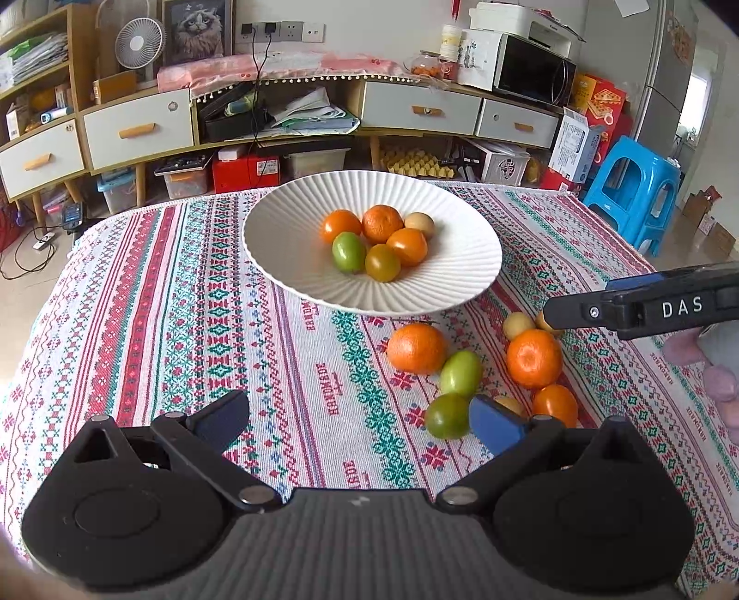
Comparing the spot at pixel (154, 366) and the spot at pixel (219, 445), the smaller distance from the camera belongs to the spot at pixel (219, 445).
From the viewpoint of this photo, the spot at pixel (293, 323) is 24.5 centimetres away.
Straight-line distance, the spot at pixel (154, 366) to the spot at pixel (219, 445): 13.9 centimetres.
Between the spot at pixel (459, 64) and the spot at pixel (239, 227), the greater distance from the camera belongs to the spot at pixel (459, 64).
The image puts the spot at pixel (263, 48) at a depth of 90.6 centimetres.
The camera sees the spot at pixel (492, 143) at a depth of 124.3 centimetres.
The distance from the spot at pixel (492, 143) to the spot at pixel (293, 323) is 137.8 centimetres.
